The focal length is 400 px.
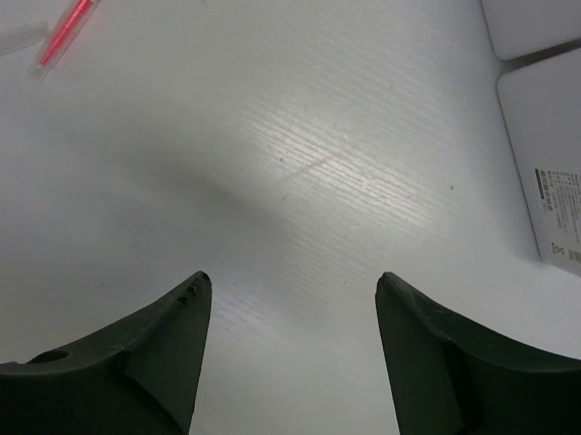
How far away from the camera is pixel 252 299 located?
26.8 cm

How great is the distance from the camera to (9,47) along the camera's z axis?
22.7 centimetres

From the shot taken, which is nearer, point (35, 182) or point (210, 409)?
point (35, 182)

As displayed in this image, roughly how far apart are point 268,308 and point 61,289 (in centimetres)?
13.1

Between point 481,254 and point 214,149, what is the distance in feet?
0.648

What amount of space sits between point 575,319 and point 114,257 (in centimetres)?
33.5

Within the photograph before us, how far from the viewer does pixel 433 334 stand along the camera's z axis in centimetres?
8.6

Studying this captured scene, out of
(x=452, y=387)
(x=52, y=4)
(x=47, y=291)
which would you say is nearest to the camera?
(x=452, y=387)

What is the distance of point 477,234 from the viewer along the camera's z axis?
0.915 feet

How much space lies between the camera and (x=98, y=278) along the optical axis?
0.254 meters

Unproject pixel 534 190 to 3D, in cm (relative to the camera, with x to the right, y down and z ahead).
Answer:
(16.3, -1.8, 26.3)

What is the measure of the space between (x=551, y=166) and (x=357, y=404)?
0.206 m

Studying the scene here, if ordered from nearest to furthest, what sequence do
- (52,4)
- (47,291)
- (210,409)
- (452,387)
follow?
(452,387)
(52,4)
(47,291)
(210,409)

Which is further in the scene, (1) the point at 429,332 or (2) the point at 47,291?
(2) the point at 47,291

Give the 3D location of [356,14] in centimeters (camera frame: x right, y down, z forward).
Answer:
(4.1, -12.5, 24.6)

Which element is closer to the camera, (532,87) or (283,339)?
(532,87)

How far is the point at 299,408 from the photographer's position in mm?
285

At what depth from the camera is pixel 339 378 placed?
0.284 metres

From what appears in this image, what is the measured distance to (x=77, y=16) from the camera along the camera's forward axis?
22.8cm

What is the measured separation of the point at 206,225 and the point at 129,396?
183mm

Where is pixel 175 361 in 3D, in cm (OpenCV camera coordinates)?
(-3.0, 3.8, 10.4)

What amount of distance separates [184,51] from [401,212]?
0.171 metres

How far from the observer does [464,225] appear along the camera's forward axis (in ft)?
0.907
